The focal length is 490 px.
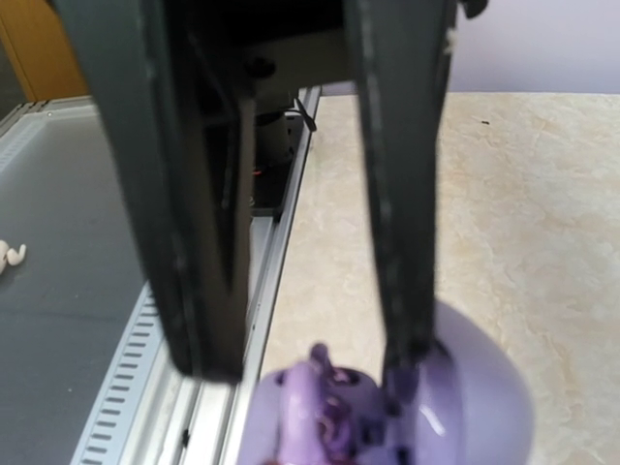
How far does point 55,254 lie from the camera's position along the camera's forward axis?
0.51 metres

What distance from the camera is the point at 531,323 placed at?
14.81 inches

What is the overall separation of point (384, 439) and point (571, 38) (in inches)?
29.33

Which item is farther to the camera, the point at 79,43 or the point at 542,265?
the point at 542,265

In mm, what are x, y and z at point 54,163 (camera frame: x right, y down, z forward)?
(-363, -101, 667)

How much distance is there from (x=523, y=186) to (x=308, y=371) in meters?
0.48

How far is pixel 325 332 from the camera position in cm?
39.8

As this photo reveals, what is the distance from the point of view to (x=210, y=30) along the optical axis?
93mm

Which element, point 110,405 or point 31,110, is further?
point 31,110

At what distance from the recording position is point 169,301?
0.201ft

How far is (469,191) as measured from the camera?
0.51 meters

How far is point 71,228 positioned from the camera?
544mm

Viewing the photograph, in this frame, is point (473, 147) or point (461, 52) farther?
point (461, 52)

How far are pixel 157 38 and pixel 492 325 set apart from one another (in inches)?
14.74

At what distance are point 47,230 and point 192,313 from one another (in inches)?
22.39

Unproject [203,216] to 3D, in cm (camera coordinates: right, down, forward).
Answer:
(-1.4, -0.2, 6.8)

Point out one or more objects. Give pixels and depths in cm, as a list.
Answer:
- case (319, 416): 8.5 cm

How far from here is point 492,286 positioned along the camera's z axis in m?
0.41
